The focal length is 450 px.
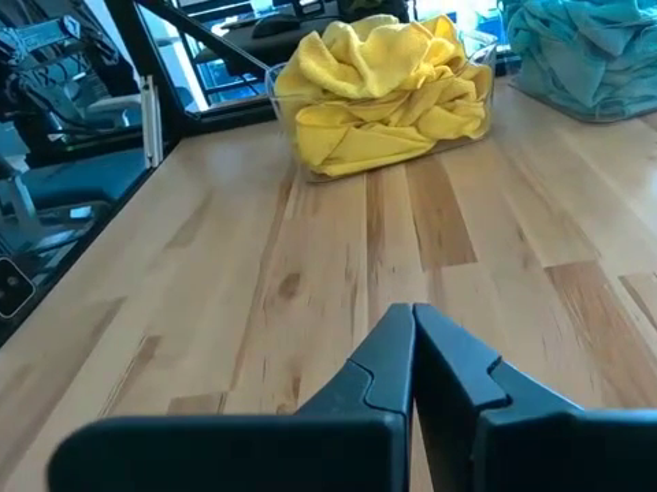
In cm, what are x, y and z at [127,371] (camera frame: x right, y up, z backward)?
(-14.5, -9.1, -33.8)

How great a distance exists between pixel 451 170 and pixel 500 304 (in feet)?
0.694

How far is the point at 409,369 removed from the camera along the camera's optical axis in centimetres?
7.1

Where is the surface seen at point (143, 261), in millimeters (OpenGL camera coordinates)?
(-185, -16, -467)

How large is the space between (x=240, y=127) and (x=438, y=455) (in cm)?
74.9

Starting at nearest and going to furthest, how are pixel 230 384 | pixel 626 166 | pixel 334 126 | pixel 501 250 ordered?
pixel 230 384 < pixel 501 250 < pixel 626 166 < pixel 334 126

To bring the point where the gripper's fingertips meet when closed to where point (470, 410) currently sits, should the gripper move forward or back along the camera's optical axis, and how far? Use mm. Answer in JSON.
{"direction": "back", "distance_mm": 47}

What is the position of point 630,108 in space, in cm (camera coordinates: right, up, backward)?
(33.6, 15.4, -45.9)

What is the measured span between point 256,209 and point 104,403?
9.73 inches

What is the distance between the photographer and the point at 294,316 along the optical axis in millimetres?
340

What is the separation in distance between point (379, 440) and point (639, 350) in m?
0.274

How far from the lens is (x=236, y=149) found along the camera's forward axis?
680 millimetres

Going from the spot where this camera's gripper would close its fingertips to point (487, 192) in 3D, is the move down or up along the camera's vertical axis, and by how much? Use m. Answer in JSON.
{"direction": "up", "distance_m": 0.071}

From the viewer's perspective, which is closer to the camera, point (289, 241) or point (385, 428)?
point (385, 428)

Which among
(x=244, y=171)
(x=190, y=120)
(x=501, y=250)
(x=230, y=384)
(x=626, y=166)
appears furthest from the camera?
(x=190, y=120)

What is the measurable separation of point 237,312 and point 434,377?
0.980ft

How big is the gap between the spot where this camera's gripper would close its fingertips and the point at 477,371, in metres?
0.039

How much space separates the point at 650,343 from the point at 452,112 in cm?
32.4

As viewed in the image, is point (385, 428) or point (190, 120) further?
point (190, 120)

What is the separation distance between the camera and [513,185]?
0.413m

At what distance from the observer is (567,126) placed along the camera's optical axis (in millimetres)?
487

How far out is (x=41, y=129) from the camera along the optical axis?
817 millimetres

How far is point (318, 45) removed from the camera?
47.3 centimetres

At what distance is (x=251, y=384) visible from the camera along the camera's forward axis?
0.296 m

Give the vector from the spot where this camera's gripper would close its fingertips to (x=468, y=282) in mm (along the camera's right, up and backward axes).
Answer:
(83, -8, -215)

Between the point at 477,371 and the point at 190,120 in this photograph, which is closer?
the point at 477,371

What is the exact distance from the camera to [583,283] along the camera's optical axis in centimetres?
29.1
